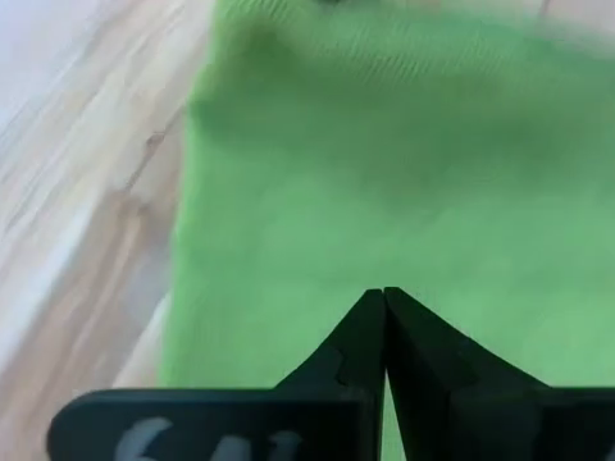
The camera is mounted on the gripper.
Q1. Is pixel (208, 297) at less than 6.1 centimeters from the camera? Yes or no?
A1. No.

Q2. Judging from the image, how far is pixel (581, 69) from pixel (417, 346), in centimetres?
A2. Approximately 18.0 centimeters.

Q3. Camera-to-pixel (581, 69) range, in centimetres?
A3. Approximately 18.0 centimeters.

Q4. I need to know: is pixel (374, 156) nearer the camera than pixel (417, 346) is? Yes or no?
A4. No.

